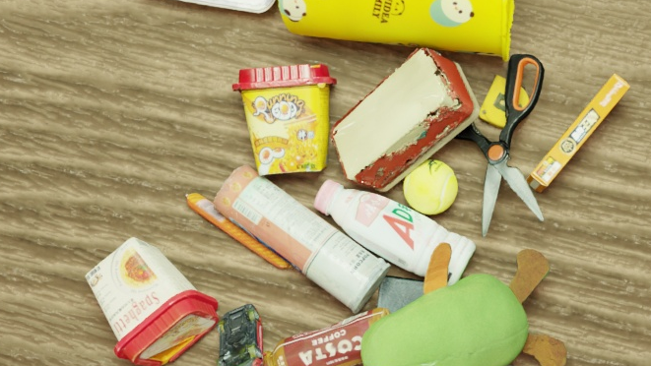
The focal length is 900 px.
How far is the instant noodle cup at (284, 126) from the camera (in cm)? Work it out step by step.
Edge pixels: (284, 65), (284, 174)
Real span across the line of sight ~ 13.0 cm
Span in pixels = 174 - 65 = 109 px
Distance from the camera = focal length * real span / span in pixels = 900 * 13.0 / 109 = 107.3 cm
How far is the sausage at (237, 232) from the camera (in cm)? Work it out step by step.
Edge pixels: (187, 194), (281, 268)
Real span across the line of sight ~ 14.8 cm
Span in pixels = sqrt((281 - 187)**2 + (268 - 194)**2) = 120 px
Distance from the camera = focal length * real span / span in pixels = 900 * 14.8 / 120 = 111.0 cm
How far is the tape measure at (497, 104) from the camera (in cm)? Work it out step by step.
Edge pixels: (504, 77), (483, 121)
Real span across the line of sight ~ 6.0 cm
Span in pixels = sqrt((504 - 483)**2 + (121 - 77)**2) = 49 px
Distance from the camera = focal length * real span / span in pixels = 900 * 6.0 / 49 = 110.2 cm
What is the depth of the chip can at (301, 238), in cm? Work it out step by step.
Edge pixels: (225, 179), (376, 291)
Real span across the line of sight ~ 22.3 cm
Span in pixels = sqrt((376 - 225)**2 + (291 - 179)**2) = 188 px
Distance from the camera = focal length * real span / span in pixels = 900 * 22.3 / 188 = 106.8 cm
